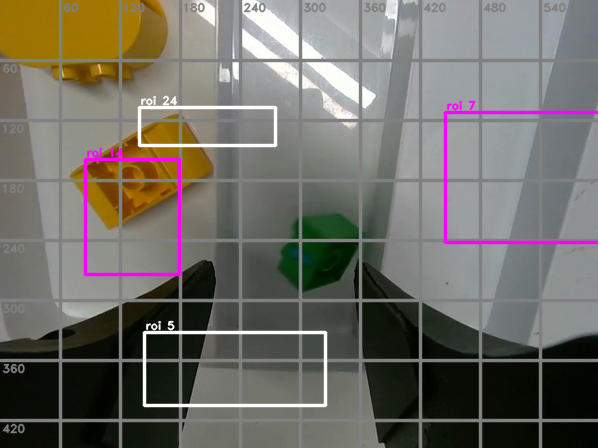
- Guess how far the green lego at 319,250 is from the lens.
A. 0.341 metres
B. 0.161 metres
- B
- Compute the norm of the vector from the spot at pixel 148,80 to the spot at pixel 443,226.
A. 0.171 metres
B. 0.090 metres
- A
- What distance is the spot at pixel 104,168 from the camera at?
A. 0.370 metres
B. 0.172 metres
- B
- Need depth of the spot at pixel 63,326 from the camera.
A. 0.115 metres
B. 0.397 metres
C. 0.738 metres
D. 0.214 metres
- D
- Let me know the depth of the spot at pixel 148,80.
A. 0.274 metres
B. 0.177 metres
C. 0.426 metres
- B
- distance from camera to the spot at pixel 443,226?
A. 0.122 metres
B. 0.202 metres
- B
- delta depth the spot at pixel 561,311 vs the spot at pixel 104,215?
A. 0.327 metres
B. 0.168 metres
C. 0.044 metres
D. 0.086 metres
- C
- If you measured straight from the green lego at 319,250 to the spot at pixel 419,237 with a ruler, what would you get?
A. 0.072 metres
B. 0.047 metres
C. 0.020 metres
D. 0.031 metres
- A
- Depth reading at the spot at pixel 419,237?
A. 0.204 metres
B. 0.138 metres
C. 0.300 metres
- A
